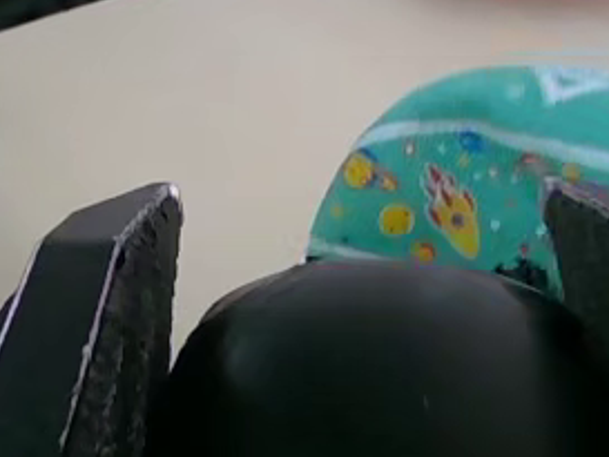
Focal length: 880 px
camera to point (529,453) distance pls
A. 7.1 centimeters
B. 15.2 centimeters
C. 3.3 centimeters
A
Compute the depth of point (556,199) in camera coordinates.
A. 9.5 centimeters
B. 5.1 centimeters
A
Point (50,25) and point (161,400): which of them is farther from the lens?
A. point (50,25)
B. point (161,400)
A
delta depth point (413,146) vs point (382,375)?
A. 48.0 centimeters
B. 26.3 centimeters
B
